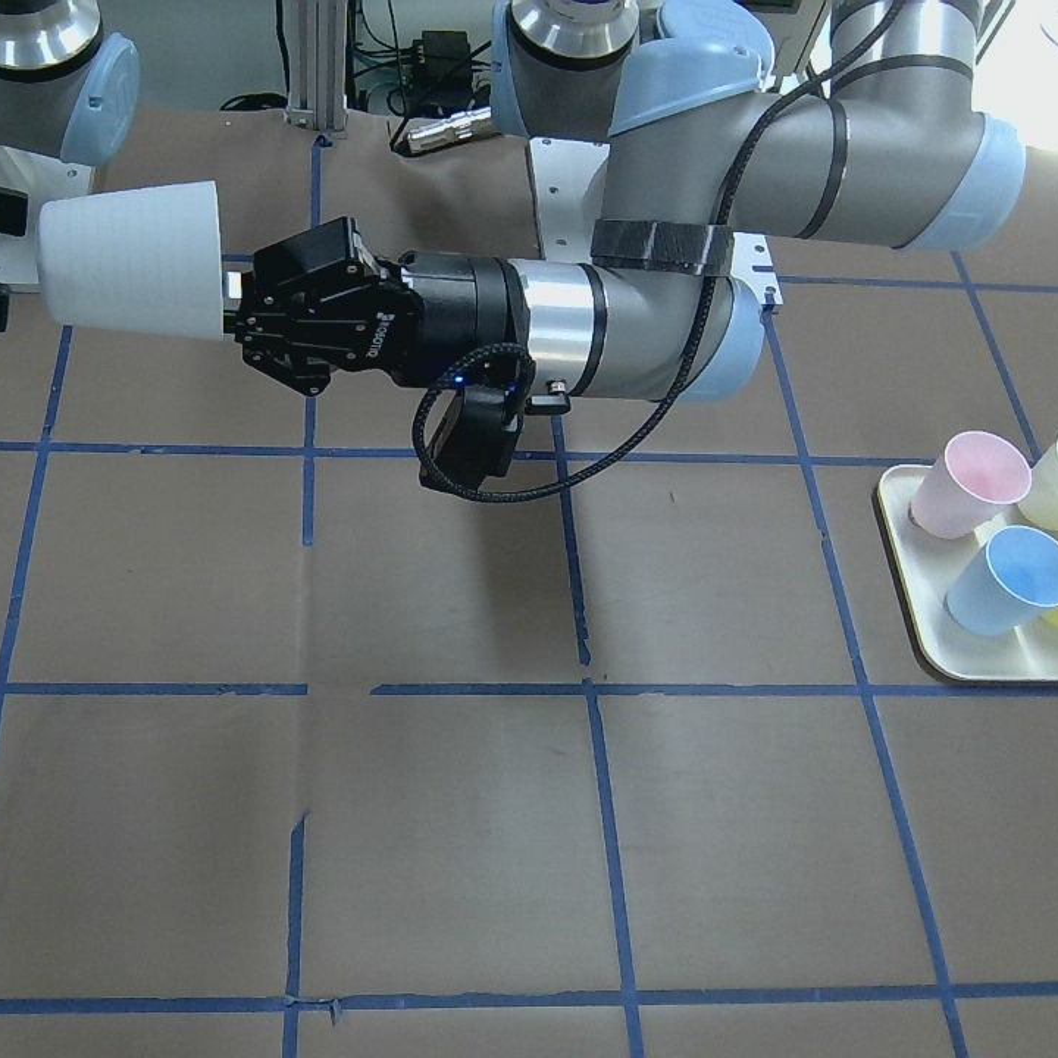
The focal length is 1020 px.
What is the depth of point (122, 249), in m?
0.475
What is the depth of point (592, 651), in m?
0.879
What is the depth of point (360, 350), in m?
0.569
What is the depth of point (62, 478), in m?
0.944
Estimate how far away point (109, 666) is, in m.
0.856
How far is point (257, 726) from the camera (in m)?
0.833
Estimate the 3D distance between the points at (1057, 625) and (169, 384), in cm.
84.1
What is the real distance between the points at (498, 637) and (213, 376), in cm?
38.2
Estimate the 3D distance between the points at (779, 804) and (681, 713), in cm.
10.3
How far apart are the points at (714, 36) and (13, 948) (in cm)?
95.8
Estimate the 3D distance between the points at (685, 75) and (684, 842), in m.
0.555
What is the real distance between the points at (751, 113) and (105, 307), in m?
0.353
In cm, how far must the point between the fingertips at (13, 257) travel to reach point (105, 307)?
5.0
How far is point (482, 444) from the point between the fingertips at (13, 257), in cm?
24.6
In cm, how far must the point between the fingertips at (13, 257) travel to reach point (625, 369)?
32.6
